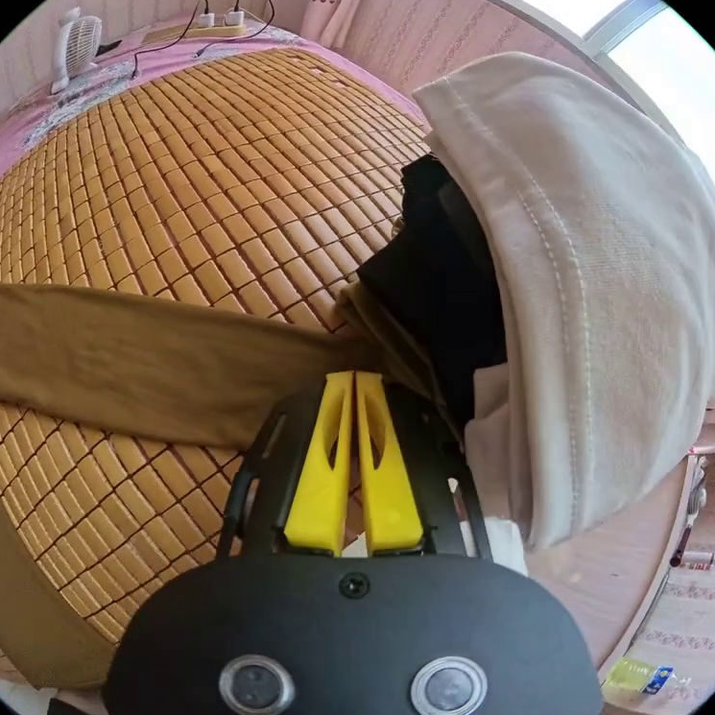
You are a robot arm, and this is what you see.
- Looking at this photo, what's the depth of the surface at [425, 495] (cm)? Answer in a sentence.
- The z-distance from the camera to the surface at [425, 495] is 6 centimeters.
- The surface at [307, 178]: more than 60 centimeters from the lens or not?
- No.
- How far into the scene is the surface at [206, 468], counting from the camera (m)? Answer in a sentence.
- The surface at [206, 468] is at a depth of 0.18 meters.
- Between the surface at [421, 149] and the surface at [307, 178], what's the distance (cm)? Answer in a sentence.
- In the real scene, the surface at [421, 149] and the surface at [307, 178] are separated by 23 centimeters, point to point.
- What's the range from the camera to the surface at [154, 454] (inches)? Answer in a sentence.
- The surface at [154, 454] is at a depth of 7 inches.
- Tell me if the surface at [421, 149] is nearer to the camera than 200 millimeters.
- No.
